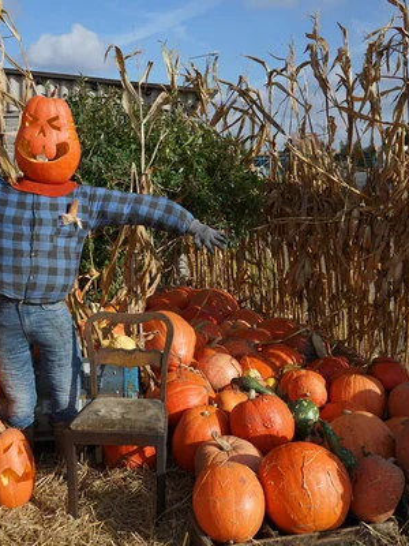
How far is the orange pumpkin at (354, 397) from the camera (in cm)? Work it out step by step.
Opposite edges: (331, 384), (386, 399)
Real size ≈ 34.9 cm
Size in pixels = √((386 − 331)² + (399 − 384)²) = 57 px
Focal length ≈ 580 px
Distance = focal length × real size / size in pixels = 580 × 34.9 / 57 = 355.1 cm
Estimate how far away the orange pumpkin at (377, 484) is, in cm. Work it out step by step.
Opposite edges: (376, 454), (376, 523)
Real size ≈ 30.4 cm
Size in pixels = 523 − 454 = 69 px
Distance = focal length × real size / size in pixels = 580 × 30.4 / 69 = 255.5 cm
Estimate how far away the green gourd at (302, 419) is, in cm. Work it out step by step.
Opposite edges: (303, 398), (303, 439)
Real size ≈ 23.7 cm
Size in pixels = 439 − 398 = 41 px
Distance = focal length × real size / size in pixels = 580 × 23.7 / 41 = 335.3 cm
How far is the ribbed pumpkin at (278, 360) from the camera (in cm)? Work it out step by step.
Opposite edges: (260, 357), (302, 357)
Real size ≈ 30.7 cm
Size in pixels = 302 − 260 = 42 px
Distance = focal length × real size / size in pixels = 580 × 30.7 / 42 = 424.0 cm
